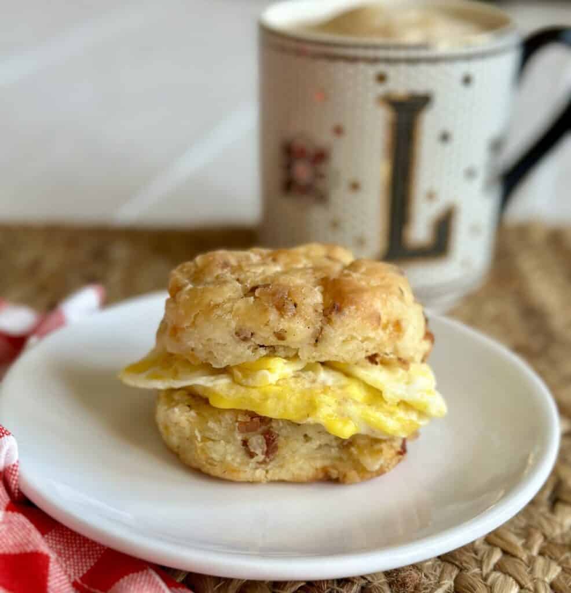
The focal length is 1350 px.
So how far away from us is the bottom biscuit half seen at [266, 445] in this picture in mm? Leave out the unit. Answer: 384
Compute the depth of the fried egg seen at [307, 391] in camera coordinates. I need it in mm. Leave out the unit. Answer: 379
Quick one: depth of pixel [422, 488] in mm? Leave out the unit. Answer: 385
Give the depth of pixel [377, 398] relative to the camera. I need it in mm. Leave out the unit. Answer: 385
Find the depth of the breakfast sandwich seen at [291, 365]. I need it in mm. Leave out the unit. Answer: 381
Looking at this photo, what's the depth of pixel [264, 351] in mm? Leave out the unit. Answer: 378
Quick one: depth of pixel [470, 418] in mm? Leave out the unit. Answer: 420
